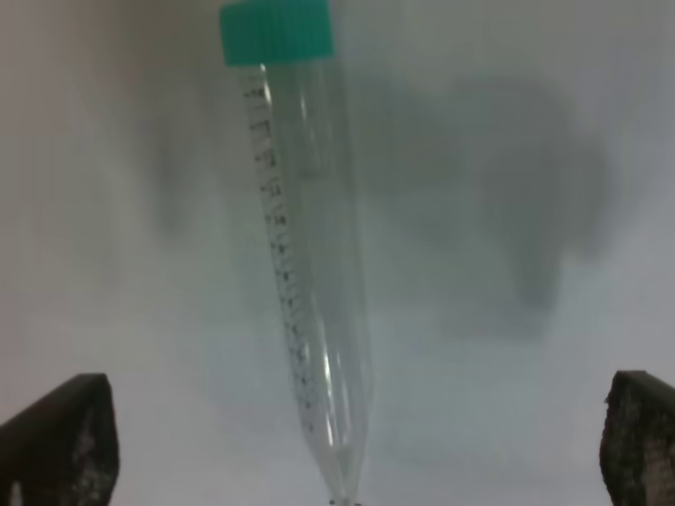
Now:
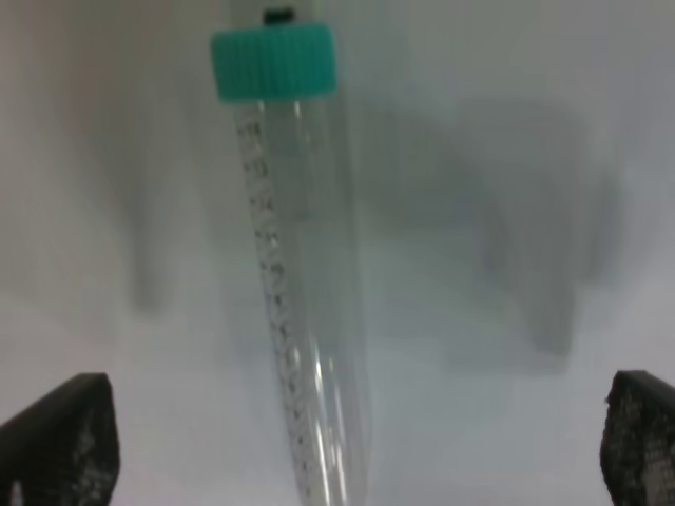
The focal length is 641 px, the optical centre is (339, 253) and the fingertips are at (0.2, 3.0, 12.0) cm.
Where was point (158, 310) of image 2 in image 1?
[169, 257]
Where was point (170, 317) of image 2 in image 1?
[180, 267]
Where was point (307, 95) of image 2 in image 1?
[306, 59]
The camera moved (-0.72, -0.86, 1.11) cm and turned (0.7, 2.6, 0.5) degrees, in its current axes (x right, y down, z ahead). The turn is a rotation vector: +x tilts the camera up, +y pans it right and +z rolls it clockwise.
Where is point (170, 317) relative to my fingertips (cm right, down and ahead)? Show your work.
Match in image 1: (180, 267)
Lens distortion: small
Corrected for the turn = (180, 267) rotated by (-0.7, -2.6, -0.5) degrees = (149, 277)
Shift in y = 277 − 317 = -40 px
Pixels from centre = 277 − 253 = 24 px
Depth = (focal length × move down − pixels from centre × move ahead) / shift = (641 × (-0.86) − 24 × 1.11) / (-40) = (-551.26 − 26.64) / (-40) = -577.9 / (-40) = 14.4 cm
Right of the camera = (x − centre x) × depth / focal length = (170 − 339) × 14.4 / 641 = -3.8 cm
Down from the camera = (y − centre y) × depth / focal length = (317 − 253) × 14.4 / 641 = 1.4 cm
Offset = (right, down, depth) − fingertips = (-3.8, 1.4, 14.4) − (0.2, 3.0, 12.0) = (-4.0, -1.6, 2.4) cm
Would closing now pinch that exact spot? no
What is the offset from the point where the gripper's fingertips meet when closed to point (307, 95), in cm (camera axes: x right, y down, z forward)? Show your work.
Match in image 1: (306, 59)
Lens distortion: small
Corrected for the turn = (306, 59) rotated by (-0.7, -2.6, -0.5) degrees = (275, 67)
Shift in x = 275 − 307 = -32 px
Pixels from centre = 275 − 339 = -64 px
Depth = (focal length × move right − pixels from centre × move ahead) / shift = (641 × (-0.72) − (-64) × 1.11) / (-32) = (-461.52 − (-71.04)) / (-32) = -390.48 / (-32) = 12.2 cm
Right of the camera = (x − centre x) × depth / focal length = (307 − 339) × 12.2 / 641 = -0.6 cm
Down from the camera = (y − centre y) × depth / focal length = (95 − 253) × 12.2 / 641 = -3.0 cm
Offset = (right, down, depth) − fingertips = (-0.6, -3.0, 12.2) − (0.2, 3.0, 12.0) = (-0.8, -6.0, 0.2) cm
Would closing now pinch that exact spot? no
